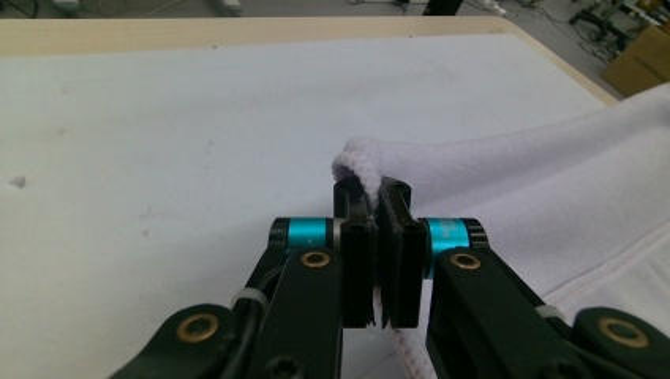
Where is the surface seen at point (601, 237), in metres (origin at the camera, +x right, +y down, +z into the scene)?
(0.182, 0.033, 0.233)

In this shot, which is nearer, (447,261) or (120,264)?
(447,261)

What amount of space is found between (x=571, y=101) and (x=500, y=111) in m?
0.124

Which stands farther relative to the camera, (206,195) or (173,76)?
(173,76)

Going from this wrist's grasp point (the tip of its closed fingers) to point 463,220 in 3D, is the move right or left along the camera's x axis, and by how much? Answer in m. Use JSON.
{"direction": "right", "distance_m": 0.023}

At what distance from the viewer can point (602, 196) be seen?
0.247 meters

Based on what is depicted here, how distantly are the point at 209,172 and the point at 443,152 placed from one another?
0.124 m

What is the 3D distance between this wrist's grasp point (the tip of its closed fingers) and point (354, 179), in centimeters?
1.4

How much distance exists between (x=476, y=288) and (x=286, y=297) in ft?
0.116

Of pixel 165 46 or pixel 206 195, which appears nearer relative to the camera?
pixel 206 195

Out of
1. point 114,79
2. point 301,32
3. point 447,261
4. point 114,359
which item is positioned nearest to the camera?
point 447,261

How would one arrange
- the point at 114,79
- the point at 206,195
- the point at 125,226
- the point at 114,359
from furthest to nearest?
the point at 114,79
the point at 206,195
the point at 125,226
the point at 114,359

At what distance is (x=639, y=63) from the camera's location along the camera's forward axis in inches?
82.92

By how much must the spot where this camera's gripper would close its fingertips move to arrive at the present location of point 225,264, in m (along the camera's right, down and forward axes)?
(-0.059, 0.026, 0.039)

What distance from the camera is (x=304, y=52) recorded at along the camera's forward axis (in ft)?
0.905

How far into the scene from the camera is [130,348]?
124 millimetres

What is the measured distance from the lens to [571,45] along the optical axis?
8.220 ft

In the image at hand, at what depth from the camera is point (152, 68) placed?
21.6 cm

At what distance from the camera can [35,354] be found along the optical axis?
11.5cm

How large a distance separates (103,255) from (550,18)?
11.557 feet

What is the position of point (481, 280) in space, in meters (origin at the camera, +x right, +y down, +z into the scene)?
(0.028, 0.018, 0.067)

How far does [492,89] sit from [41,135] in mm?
346

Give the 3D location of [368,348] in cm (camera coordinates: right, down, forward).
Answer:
(1.5, 6.9, 14.8)

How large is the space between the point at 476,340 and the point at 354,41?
0.301 metres

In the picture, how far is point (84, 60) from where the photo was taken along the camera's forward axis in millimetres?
204

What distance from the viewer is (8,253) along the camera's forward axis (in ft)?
0.431

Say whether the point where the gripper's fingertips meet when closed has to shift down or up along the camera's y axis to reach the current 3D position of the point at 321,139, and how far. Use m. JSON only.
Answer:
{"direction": "up", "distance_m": 0.039}
